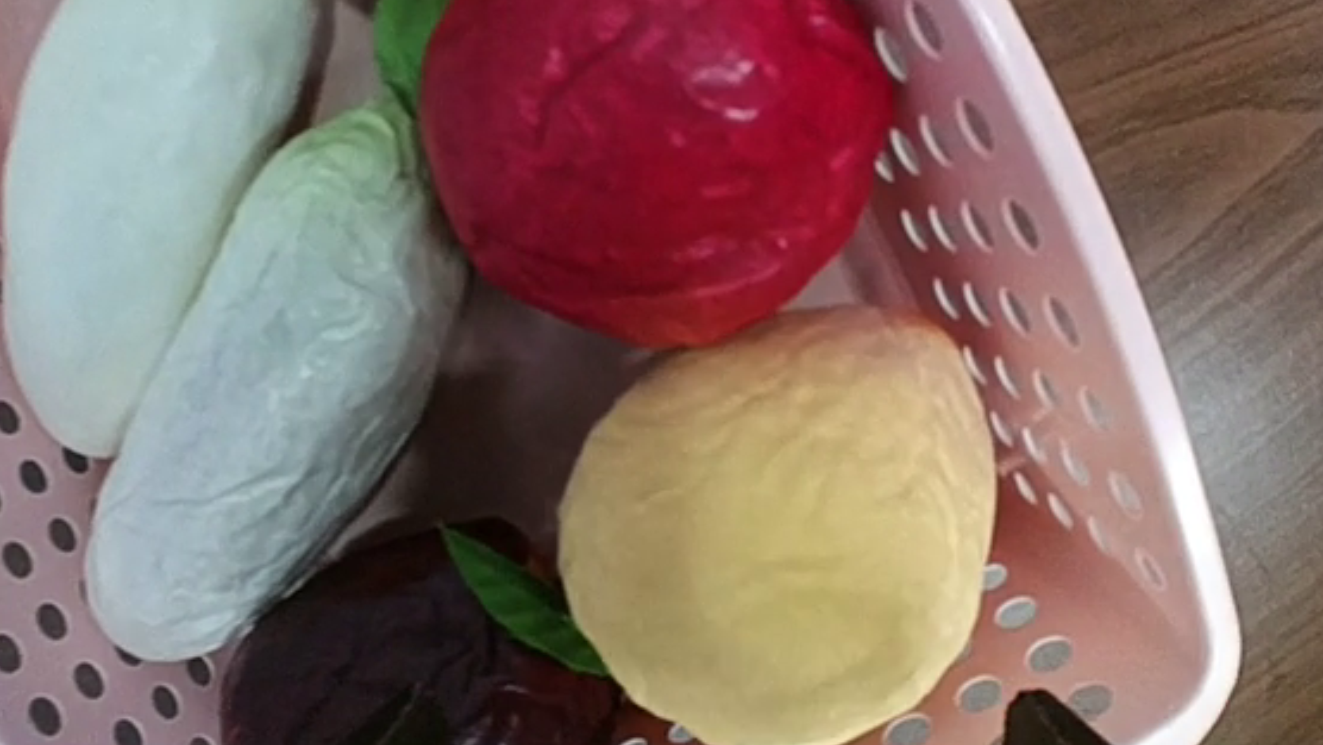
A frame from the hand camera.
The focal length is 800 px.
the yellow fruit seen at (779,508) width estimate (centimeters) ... 6.8
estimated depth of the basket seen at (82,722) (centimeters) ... 11.4
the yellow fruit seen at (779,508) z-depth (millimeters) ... 105
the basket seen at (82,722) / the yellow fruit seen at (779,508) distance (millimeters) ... 149
